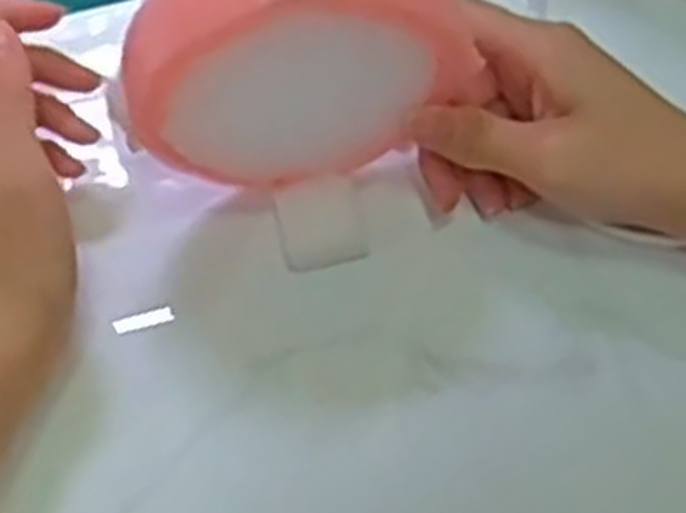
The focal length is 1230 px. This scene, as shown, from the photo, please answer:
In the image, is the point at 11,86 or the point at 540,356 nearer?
the point at 11,86

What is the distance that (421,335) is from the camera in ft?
1.379

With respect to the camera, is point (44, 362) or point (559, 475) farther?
point (559, 475)

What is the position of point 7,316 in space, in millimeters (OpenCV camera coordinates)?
(-99, 18, 361)

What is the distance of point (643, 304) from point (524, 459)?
0.067 meters

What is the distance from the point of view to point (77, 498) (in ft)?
1.307

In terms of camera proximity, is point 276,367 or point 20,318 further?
point 276,367

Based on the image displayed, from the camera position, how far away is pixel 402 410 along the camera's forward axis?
0.413 meters

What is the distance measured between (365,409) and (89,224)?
117 mm

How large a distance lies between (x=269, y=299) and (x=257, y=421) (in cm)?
4.2

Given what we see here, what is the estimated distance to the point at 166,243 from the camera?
427 millimetres

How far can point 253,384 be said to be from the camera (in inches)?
16.19

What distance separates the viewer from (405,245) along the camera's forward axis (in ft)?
1.422

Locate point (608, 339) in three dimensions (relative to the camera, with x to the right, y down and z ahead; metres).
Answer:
(0.089, 0.028, 0.415)

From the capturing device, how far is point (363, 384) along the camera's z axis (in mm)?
415

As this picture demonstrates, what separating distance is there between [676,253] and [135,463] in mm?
199

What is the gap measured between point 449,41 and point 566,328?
0.371 feet

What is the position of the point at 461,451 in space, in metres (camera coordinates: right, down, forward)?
(0.040, 0.065, 0.412)

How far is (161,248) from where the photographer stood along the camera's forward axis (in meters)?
0.425

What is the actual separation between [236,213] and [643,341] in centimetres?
14.6

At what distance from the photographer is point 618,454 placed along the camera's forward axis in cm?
40.6
